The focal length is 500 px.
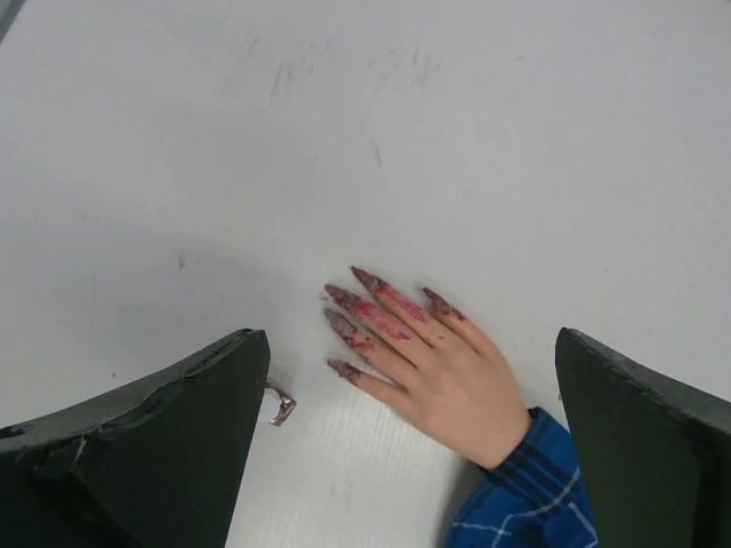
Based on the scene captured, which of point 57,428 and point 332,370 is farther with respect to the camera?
point 332,370

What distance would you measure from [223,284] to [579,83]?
36.1 centimetres

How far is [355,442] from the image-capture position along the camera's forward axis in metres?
0.365

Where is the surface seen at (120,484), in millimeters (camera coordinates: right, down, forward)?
(-38, 33, 80)

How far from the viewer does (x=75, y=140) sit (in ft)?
1.209

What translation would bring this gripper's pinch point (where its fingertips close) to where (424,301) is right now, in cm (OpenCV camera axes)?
(3.3, 0.2, 23.9)

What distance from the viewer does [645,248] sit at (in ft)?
1.405

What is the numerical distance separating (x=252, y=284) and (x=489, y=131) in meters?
0.234

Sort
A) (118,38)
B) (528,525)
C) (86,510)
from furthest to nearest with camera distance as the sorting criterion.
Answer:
(118,38), (528,525), (86,510)

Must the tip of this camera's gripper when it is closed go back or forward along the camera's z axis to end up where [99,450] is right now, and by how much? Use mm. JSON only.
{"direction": "back", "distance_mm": 74}

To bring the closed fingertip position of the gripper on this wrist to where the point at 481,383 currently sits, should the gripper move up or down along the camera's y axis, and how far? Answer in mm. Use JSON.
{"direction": "down", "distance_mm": 58}

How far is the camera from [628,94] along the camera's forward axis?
0.451 metres

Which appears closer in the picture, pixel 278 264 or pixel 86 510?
pixel 86 510

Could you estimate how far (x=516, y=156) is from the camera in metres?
0.421

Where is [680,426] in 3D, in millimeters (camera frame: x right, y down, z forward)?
(50, 24, 73)

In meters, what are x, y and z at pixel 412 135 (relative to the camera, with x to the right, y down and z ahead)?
(0.040, -0.115, 0.409)

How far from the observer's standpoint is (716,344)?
42.5 centimetres

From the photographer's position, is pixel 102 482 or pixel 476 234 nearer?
pixel 102 482

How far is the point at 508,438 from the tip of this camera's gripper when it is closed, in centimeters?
22.9

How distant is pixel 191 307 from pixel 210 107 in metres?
0.151

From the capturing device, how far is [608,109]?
44.4 cm

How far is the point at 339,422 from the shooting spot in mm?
365

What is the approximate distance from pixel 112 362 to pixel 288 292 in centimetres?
12.5

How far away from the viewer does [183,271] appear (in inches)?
14.41

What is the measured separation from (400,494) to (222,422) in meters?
0.284

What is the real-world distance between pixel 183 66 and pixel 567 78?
0.328 meters

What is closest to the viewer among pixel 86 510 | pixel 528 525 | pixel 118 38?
pixel 86 510
